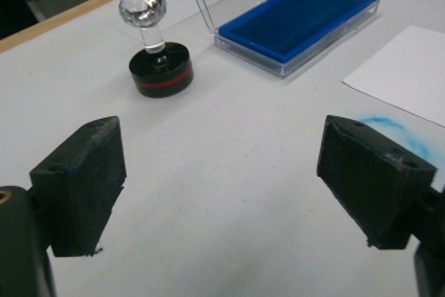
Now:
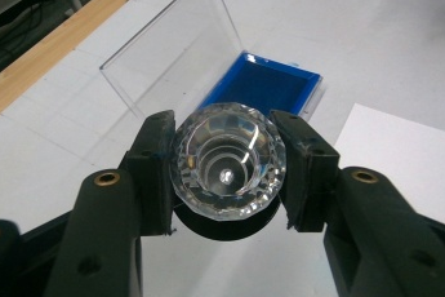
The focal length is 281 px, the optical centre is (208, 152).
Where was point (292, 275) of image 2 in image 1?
[301, 133]
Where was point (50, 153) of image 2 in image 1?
[117, 36]
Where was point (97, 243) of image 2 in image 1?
on the gripper
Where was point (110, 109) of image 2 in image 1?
[174, 15]
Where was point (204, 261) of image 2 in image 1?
[221, 112]
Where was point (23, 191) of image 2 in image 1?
[87, 56]
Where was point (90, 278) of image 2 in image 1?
on the gripper
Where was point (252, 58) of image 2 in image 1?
out of view
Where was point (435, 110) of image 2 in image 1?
out of view
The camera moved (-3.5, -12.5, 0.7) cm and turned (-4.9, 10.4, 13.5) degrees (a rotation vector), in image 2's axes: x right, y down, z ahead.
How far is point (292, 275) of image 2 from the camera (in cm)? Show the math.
Match in image 1: (301, 133)
Lens distortion: small
Without the rotation = (301, 133) rotated by (4.9, -10.4, -13.5) degrees = (239, 95)
Shift in y = 95 − 275 = -180 px
Pixels from centre = 95 − 152 = -57 px
Depth = (focal length × move down − pixels from centre × move ahead) / shift = (281 × (-12.5) − (-57) × 0.7) / (-180) = (-3512.5 − (-39.9)) / (-180) = -3472.6 / (-180) = 19.3 cm
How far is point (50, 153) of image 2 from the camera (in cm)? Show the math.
Match in image 1: (117, 36)
Lens distortion: small
Without the rotation = (117, 36) rotated by (4.9, -10.4, -13.5) degrees = (20, 29)
Shift in y = 29 − 153 = -124 px
Pixels from centre = 29 − 152 = -123 px
Depth = (focal length × move down − pixels from centre × move ahead) / shift = (281 × (-12.5) − (-123) × 0.7) / (-124) = (-3512.5 − (-86.1)) / (-124) = -3426.4 / (-124) = 27.6 cm
